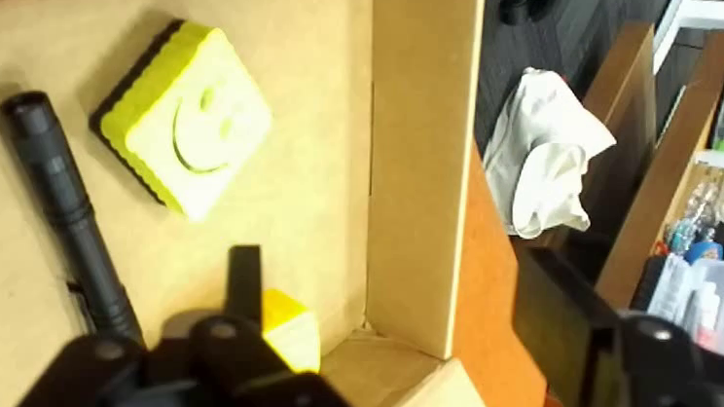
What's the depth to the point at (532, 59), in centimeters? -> 173.0 cm
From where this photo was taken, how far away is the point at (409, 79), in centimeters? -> 33.6 cm
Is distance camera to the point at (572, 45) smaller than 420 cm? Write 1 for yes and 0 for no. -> 1
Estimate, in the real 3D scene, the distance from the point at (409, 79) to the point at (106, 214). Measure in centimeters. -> 15.8 cm
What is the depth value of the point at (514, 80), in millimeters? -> 1669 mm
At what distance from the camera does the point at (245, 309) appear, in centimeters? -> 13.2 cm
